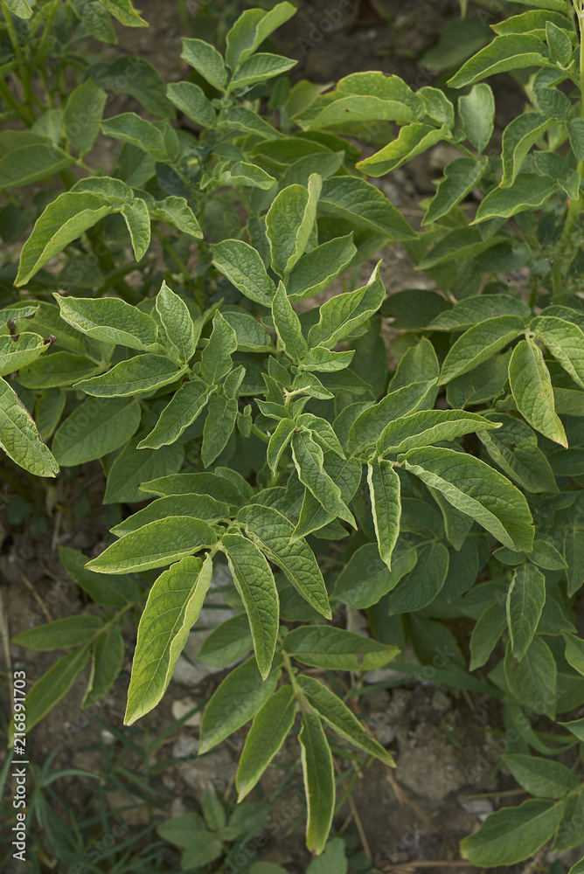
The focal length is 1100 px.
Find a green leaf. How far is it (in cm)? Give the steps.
Position in the image: (164, 630)
Edges: (129, 724), (194, 520)
Apparent size = sqrt((194 - 129)^2 + (724 - 520)^2) = 214 px
Actual size: about 7.7 cm
Distance = focal length * actual size / apparent size = 1100 * 7.7 / 214 = 39.6 cm
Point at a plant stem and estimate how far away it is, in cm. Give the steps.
Position in the image: (294, 682)
Edges: (282, 650), (304, 716)
Apparent size = sqrt((304 - 282)^2 + (716 - 650)^2) = 70 px
Actual size: about 3.0 cm
Distance = focal length * actual size / apparent size = 1100 * 3.0 / 70 = 47.1 cm
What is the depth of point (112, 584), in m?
0.549
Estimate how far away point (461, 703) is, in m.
0.666
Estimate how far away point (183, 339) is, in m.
0.438
